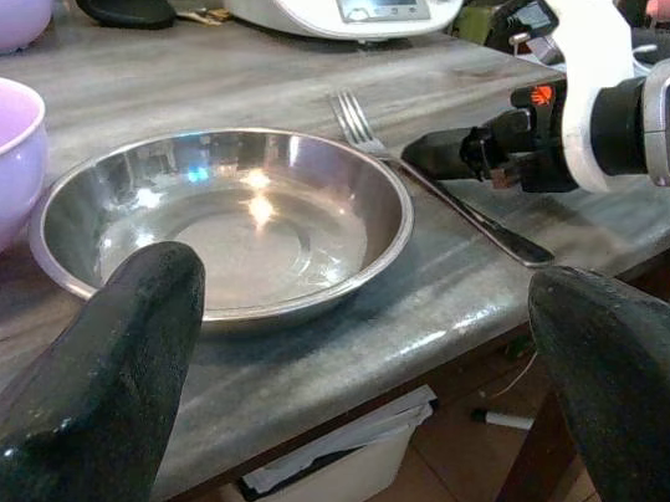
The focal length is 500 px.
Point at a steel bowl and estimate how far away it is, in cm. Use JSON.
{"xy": [293, 220], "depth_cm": 25.9}
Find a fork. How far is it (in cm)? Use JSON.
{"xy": [351, 118], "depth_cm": 38.9}
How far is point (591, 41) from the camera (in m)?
0.235
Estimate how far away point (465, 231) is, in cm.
26.1
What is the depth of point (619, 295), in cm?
7.8
